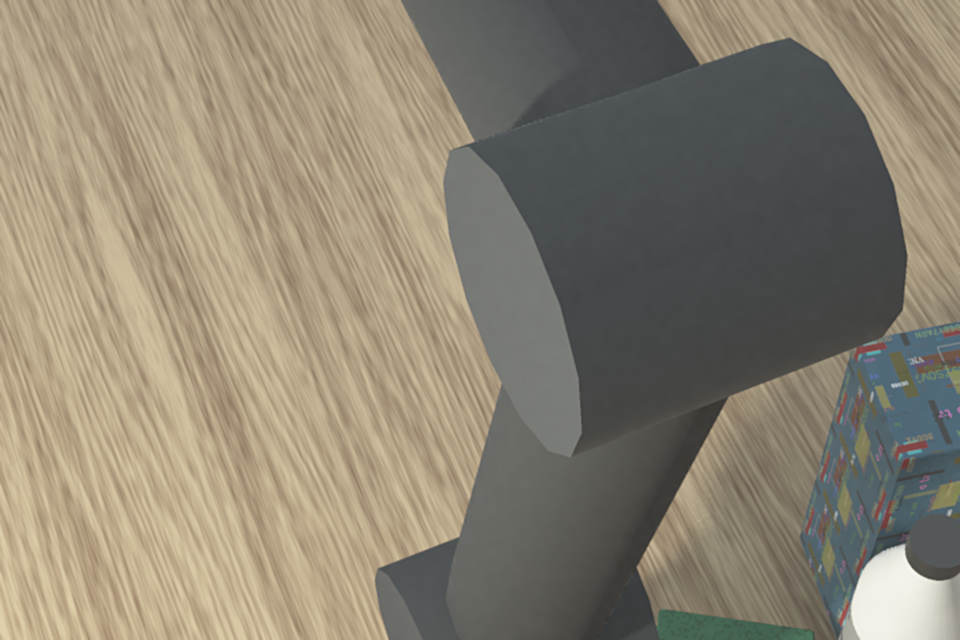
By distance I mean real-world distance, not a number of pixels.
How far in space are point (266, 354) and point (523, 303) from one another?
73.4 centimetres

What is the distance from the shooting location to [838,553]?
3.874ft

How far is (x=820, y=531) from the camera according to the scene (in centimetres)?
120.8

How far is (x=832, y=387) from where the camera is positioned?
1315 millimetres

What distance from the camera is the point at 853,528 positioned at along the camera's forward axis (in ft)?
3.756

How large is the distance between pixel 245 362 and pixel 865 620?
43.9cm

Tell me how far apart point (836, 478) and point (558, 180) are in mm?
613

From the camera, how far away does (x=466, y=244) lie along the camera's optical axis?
25.25 inches

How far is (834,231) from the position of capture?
594mm

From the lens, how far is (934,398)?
1.065m

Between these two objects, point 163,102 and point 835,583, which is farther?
point 163,102

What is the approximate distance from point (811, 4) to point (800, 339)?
932mm

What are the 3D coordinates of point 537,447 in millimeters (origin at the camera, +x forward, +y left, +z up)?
(716, -19, -43)

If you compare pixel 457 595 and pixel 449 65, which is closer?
pixel 449 65

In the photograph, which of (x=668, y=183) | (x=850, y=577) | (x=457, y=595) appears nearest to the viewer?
(x=668, y=183)

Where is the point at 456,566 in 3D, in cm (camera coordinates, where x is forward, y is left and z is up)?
(90.5, 1.0, -10.5)

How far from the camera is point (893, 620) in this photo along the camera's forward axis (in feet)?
3.471

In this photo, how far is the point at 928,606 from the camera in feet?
3.433

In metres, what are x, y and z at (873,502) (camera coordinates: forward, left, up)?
(1.102, -0.204, -0.095)

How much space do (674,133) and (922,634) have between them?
53.2cm

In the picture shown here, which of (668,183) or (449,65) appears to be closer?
(668,183)

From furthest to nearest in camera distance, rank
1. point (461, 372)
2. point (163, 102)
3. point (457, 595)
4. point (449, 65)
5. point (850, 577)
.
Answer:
point (163, 102), point (461, 372), point (850, 577), point (457, 595), point (449, 65)

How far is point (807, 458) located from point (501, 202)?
730mm
